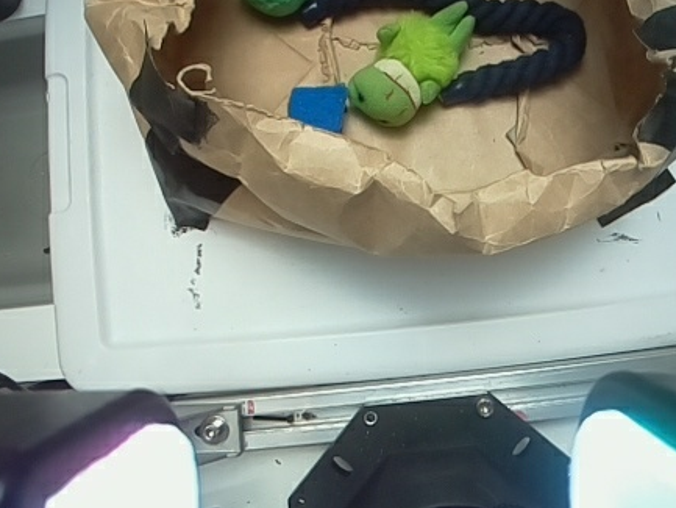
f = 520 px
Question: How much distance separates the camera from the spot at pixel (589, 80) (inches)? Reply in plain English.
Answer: The camera is separated from the spot at pixel (589, 80) by 10.6 inches.

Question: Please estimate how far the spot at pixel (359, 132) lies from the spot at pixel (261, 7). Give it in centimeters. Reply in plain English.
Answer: Straight-line distance, the spot at pixel (359, 132) to the spot at pixel (261, 7): 9.0 centimeters.

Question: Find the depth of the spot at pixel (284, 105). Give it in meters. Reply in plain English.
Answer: Along the camera's viewing axis, the spot at pixel (284, 105) is 0.289 meters out.

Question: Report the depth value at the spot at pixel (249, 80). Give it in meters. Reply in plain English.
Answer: Looking through the camera, the spot at pixel (249, 80) is about 0.292 meters away.

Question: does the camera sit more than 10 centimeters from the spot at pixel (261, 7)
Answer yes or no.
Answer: Yes

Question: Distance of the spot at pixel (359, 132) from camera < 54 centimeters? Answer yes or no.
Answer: Yes

